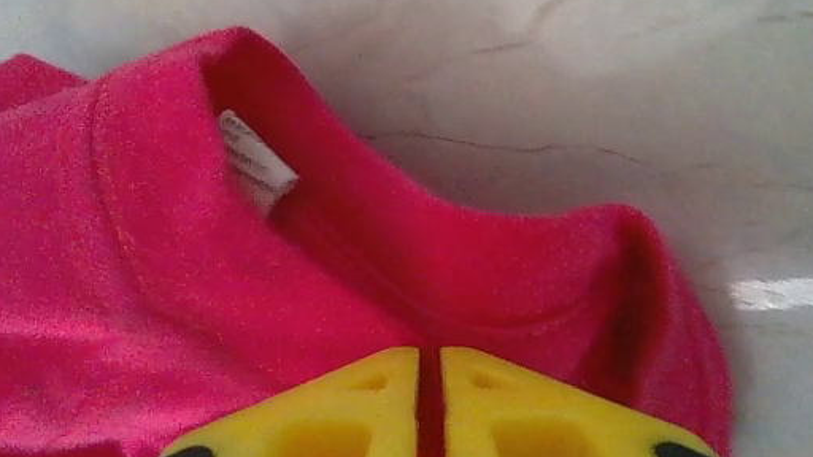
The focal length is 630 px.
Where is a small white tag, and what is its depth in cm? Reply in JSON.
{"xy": [258, 159], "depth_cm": 10.7}
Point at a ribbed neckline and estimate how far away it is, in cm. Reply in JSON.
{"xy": [442, 278], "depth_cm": 10.5}
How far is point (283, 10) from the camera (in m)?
0.147
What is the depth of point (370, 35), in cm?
13.4
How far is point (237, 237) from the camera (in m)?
0.098
